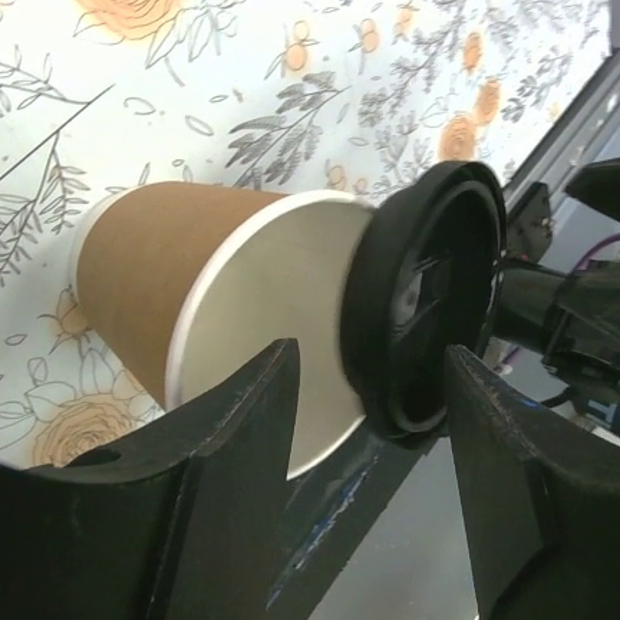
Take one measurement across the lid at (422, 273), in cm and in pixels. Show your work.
Real size ~ 8.1 cm
Opposite edges: (394, 440), (442, 163)
Size in pixels = sqrt((442 - 394)**2 + (440 - 163)**2) = 281 px
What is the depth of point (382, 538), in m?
0.434
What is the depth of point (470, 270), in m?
0.201
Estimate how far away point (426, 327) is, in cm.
19.6
